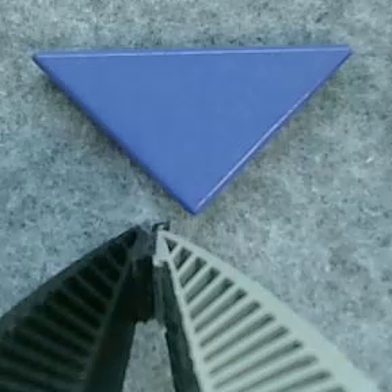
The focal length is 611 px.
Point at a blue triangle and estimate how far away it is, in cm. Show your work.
Pixel: (194, 113)
Endpoints: (191, 49), (194, 213)
Apparent span = sqrt((194 - 191)^2 + (213 - 49)^2) = 164 px
True span ≈ 3.2 cm
Depth = focal length * true span / apparent span = 611 * 3.2 / 164 = 11.9 cm
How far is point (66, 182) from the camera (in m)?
0.128
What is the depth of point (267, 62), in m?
0.119
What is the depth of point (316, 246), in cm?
12.5
